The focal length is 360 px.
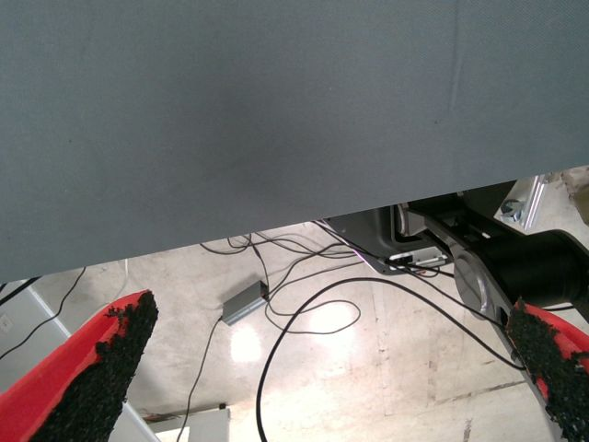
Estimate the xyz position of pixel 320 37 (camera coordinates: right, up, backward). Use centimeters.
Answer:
(1.2, 11.7, -22.2)

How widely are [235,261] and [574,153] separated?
1.26 meters

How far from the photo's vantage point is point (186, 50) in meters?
0.21

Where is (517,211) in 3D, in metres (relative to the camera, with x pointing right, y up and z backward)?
(0.820, 0.055, -1.347)

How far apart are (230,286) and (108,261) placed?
123.9 cm

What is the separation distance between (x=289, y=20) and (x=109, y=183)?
6.50 inches

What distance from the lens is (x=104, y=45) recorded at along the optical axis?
0.684 ft

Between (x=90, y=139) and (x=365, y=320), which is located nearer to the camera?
(x=90, y=139)

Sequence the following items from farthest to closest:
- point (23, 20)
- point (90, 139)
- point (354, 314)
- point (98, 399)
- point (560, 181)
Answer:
point (354, 314)
point (560, 181)
point (90, 139)
point (23, 20)
point (98, 399)

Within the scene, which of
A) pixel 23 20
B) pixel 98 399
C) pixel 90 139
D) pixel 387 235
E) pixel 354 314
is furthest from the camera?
pixel 354 314

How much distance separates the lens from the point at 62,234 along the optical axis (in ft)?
0.90

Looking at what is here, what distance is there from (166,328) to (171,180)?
1.50m

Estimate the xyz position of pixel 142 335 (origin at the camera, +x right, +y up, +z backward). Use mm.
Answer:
(-40, -27, -89)

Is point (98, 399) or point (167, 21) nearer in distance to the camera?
point (98, 399)

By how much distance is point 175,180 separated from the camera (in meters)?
0.26

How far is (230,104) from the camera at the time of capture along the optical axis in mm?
236

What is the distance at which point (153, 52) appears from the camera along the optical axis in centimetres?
21.4

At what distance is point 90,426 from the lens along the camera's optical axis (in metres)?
0.07

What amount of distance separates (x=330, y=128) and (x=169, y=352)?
1694mm

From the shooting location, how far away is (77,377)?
0.07 meters

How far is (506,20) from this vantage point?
23.1cm

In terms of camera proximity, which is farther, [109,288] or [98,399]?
[109,288]

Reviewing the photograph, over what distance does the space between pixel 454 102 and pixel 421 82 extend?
0.03 metres
